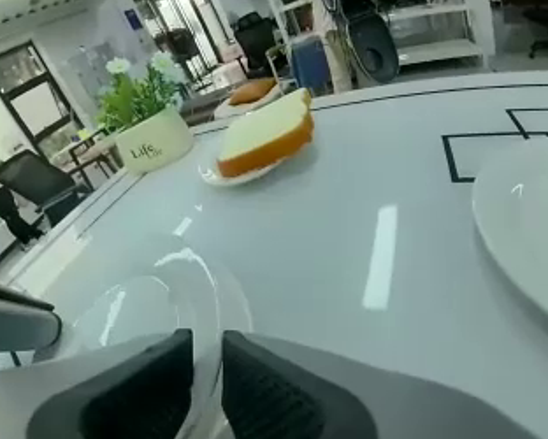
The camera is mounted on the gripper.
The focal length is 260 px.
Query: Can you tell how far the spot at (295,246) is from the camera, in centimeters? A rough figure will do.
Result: about 18 cm
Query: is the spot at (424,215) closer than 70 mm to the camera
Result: no
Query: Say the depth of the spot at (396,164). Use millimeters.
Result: about 211 mm
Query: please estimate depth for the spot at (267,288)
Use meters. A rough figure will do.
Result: about 0.16 m
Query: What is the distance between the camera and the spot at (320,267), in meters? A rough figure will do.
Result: about 0.16 m
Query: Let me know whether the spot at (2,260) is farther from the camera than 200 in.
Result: no
